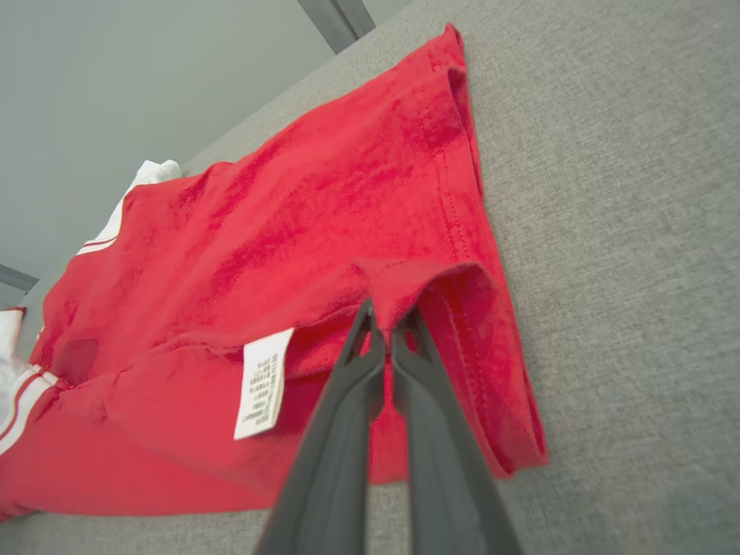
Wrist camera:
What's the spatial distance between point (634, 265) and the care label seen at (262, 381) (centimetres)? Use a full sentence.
The direct distance between point (634, 265) and the care label seen at (262, 381) works out to 12.5 centimetres.
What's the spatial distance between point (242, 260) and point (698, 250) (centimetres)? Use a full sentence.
The direct distance between point (242, 260) and point (698, 250) works out to 19.1 centimetres.
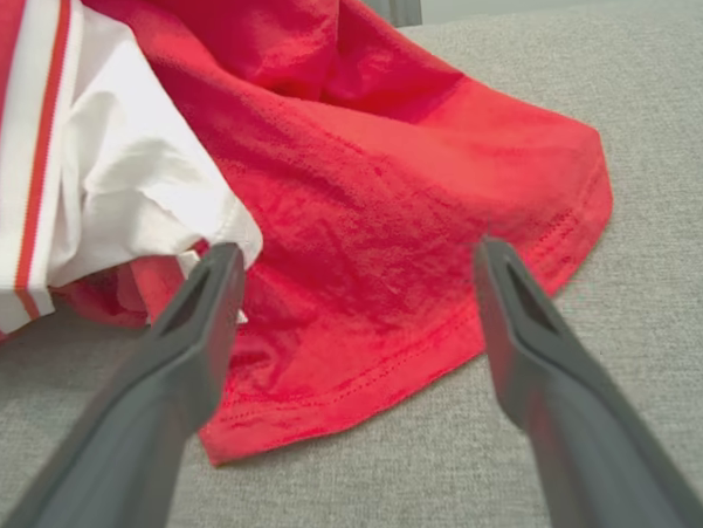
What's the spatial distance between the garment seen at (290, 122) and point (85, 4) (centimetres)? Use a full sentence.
The direct distance between the garment seen at (290, 122) and point (85, 4) works out to 8.1 centimetres.
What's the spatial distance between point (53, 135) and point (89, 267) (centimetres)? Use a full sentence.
The direct distance between point (53, 135) and point (89, 267) works out to 4.4 centimetres.
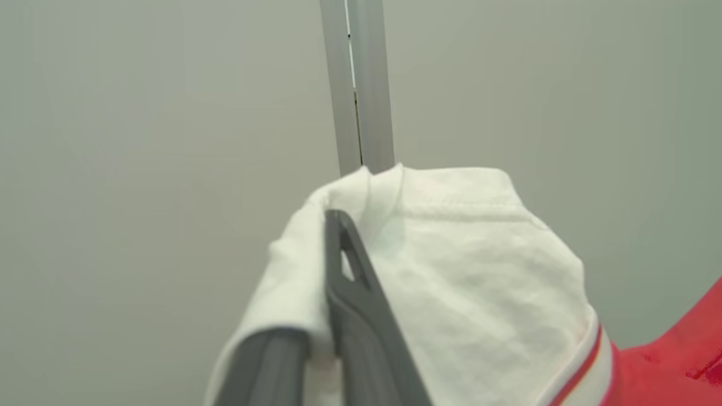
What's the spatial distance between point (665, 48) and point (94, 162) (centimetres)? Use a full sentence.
The direct distance between point (665, 48) and point (94, 162) works out to 82.2 centimetres.
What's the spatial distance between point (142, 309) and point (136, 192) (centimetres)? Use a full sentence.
The direct distance between point (142, 309) and point (136, 192) works out to 12.5 centimetres.
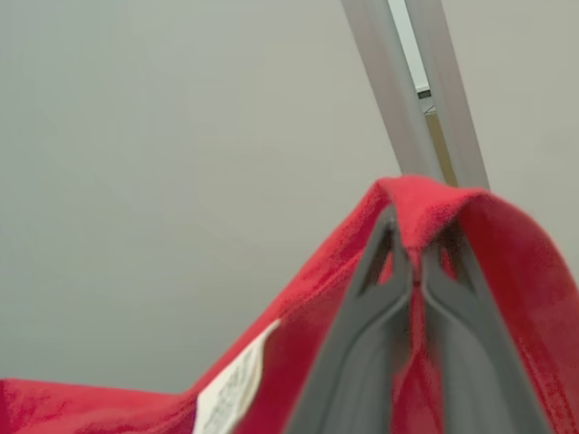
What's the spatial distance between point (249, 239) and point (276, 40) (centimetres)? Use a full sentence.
The direct distance between point (249, 239) and point (276, 40) works out to 23.2 centimetres.
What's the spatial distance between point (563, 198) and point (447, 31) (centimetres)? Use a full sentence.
The direct distance between point (563, 198) and point (447, 31) works out to 19.6 centimetres.
